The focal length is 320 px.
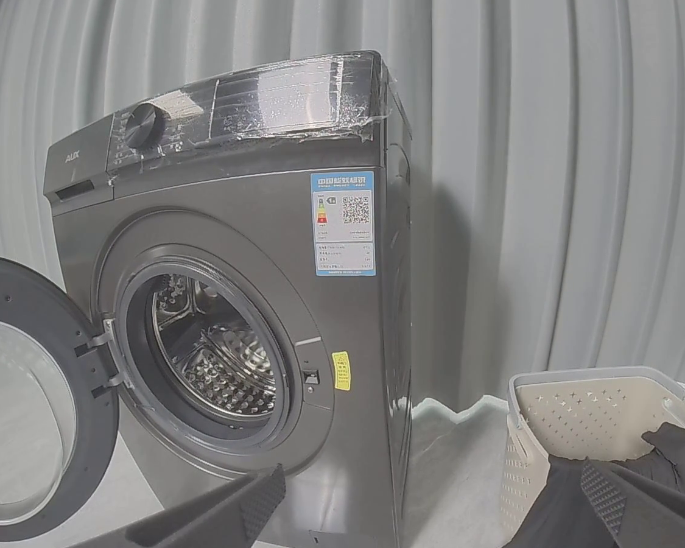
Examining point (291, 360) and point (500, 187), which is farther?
point (500, 187)

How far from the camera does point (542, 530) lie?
305 millimetres

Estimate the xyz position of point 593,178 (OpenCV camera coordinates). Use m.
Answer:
(0.686, -0.298, 0.698)

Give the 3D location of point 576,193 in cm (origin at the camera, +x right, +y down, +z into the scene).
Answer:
(65.7, -25.5, 74.5)

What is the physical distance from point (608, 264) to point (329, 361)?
2.724 ft

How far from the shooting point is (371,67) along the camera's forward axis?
298 millimetres

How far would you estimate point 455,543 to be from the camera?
1.654 ft

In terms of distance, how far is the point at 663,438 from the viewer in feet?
0.909

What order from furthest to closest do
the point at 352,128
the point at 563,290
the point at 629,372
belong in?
1. the point at 563,290
2. the point at 629,372
3. the point at 352,128

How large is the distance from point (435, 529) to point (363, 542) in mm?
192

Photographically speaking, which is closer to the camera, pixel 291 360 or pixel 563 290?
pixel 291 360

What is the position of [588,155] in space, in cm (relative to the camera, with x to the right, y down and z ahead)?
(67.0, -36.4, 70.0)

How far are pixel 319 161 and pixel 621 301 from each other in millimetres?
1005

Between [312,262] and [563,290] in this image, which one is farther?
[563,290]

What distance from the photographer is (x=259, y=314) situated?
1.347ft

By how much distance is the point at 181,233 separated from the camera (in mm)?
416

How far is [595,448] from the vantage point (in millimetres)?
523

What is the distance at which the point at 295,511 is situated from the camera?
0.496 metres

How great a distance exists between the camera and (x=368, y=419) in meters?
0.398

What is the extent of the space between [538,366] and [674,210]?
66.9cm

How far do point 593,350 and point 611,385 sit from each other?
0.332 meters

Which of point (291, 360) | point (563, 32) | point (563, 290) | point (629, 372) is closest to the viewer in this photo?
point (291, 360)

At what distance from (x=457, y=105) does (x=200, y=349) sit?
0.900 meters
